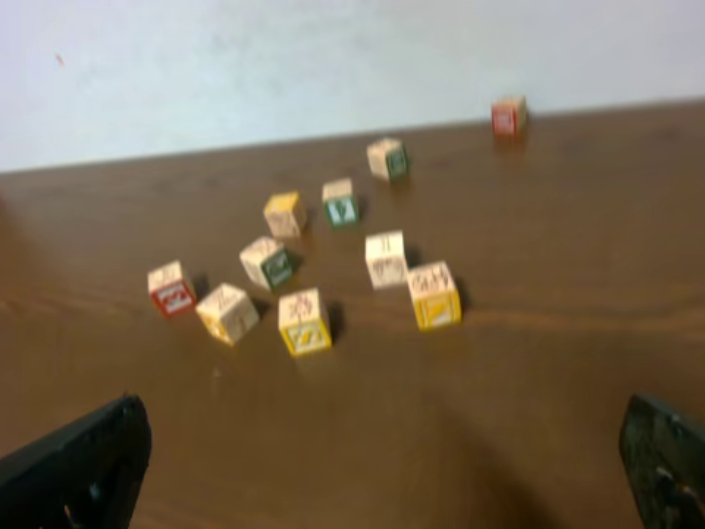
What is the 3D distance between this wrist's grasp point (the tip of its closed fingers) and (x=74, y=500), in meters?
0.052

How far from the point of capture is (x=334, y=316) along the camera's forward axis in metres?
0.366

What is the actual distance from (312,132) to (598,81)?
0.357 m

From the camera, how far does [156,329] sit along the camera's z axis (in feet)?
1.350

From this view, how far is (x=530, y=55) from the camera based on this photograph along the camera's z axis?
0.507 m

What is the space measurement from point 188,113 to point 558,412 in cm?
63.6

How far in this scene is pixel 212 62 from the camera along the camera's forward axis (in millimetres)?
633

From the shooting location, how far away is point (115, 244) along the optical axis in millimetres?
560

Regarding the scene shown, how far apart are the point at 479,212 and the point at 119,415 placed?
14.91 inches

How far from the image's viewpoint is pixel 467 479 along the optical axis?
0.788 ft

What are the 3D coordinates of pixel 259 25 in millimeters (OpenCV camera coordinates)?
(-112, -290, 581)

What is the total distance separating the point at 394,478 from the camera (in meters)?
0.252

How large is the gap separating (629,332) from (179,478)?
11.23 inches

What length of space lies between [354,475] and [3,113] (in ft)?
2.872

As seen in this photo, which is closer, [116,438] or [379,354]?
[116,438]

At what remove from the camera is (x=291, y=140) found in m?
0.672

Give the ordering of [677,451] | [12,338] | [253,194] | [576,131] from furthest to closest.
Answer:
[253,194] → [576,131] → [12,338] → [677,451]

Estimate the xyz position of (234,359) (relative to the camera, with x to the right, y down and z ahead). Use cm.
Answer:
(-8.7, 7.0, 35.8)

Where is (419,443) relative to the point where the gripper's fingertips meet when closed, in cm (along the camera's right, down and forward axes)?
(3.3, 6.5, 16.9)

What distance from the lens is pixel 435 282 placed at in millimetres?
320

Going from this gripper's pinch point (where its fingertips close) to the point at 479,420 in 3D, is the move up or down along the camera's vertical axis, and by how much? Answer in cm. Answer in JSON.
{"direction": "down", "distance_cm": 5.3}

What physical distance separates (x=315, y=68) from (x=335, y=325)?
14.78 inches

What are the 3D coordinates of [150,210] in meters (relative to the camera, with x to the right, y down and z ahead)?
(-0.252, -0.067, 0.610)

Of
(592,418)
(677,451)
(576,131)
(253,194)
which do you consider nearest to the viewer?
(677,451)

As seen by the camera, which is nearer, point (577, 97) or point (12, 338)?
point (12, 338)

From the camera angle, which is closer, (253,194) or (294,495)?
(294,495)

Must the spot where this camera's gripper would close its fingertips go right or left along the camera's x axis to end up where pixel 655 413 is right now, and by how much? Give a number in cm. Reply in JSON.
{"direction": "right", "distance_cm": 5.0}
